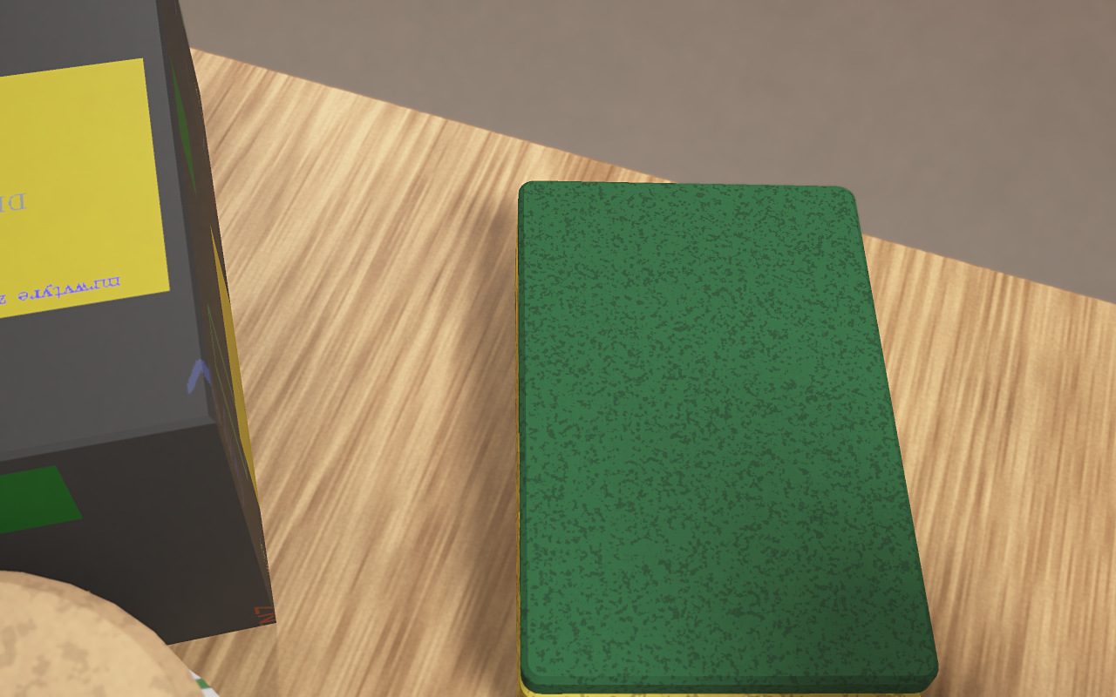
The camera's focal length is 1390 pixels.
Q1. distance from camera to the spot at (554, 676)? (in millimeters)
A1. 207

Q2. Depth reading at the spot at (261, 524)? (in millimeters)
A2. 244

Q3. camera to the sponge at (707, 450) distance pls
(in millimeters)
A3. 230

